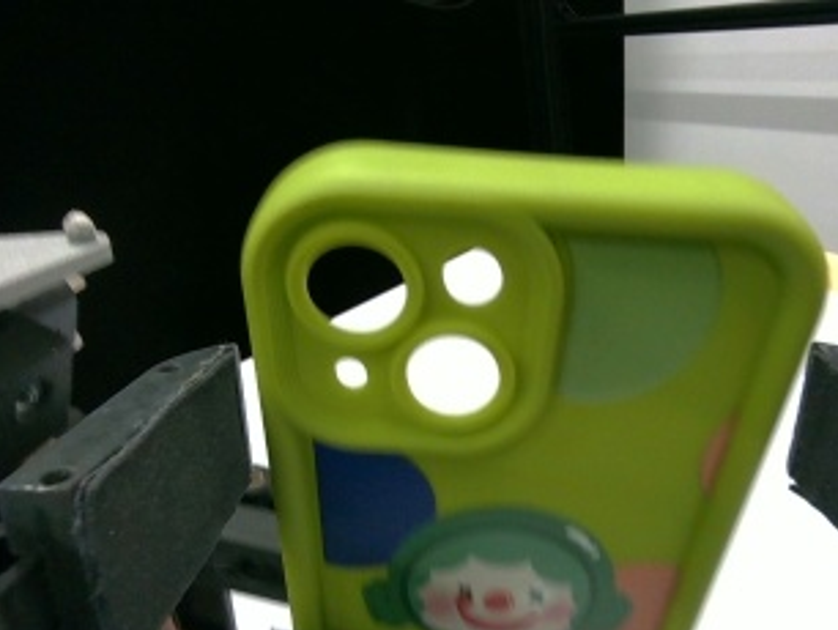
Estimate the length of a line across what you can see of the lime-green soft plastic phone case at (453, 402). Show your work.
Physical size: about 6.0 cm
Edge pixels: (260, 387), (771, 429)
Size in pixels = sqrt((771 - 260)^2 + (429 - 387)^2) = 513 px
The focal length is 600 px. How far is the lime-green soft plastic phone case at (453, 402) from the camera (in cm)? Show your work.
Distance = focal length * physical size / size in pixels = 600 * 6.0 / 513 = 7.0 cm
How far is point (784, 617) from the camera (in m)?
0.217
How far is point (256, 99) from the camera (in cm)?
108.7
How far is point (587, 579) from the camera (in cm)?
8.3
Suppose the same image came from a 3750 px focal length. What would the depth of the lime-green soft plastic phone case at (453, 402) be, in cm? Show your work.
Distance = focal length * physical size / size in pixels = 3750 * 6.0 / 513 = 43.9 cm
